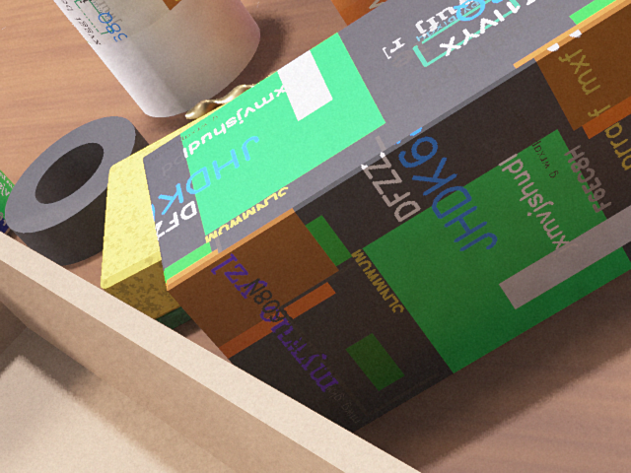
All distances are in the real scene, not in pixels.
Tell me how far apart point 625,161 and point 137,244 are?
0.536 feet

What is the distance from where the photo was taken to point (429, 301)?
313 millimetres

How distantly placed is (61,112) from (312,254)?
0.979 ft

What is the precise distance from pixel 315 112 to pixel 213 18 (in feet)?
0.627

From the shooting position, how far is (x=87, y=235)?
46.0 cm

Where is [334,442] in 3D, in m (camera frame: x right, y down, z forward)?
(0.003, 0.037, 0.224)

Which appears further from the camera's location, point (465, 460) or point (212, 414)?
point (465, 460)

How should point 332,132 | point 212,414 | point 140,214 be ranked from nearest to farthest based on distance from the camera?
point 212,414, point 332,132, point 140,214

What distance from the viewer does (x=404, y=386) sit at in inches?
12.86

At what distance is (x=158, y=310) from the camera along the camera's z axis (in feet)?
1.315

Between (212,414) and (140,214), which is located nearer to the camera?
(212,414)

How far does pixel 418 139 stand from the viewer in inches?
11.25

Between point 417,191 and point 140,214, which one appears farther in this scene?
point 140,214

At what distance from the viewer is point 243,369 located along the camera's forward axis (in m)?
0.312

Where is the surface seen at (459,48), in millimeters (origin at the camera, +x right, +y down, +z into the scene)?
(34, -45, 299)

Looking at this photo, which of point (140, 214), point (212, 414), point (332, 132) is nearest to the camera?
point (212, 414)

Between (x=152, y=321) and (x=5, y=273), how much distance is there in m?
0.092

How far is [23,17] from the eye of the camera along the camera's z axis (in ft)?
2.217

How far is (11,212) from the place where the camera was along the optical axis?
0.481m

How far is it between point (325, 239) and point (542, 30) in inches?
2.73

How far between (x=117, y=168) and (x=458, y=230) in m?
0.173

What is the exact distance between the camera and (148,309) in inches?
15.76

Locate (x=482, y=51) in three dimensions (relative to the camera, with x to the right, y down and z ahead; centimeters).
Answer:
(3.9, -4.3, 29.3)
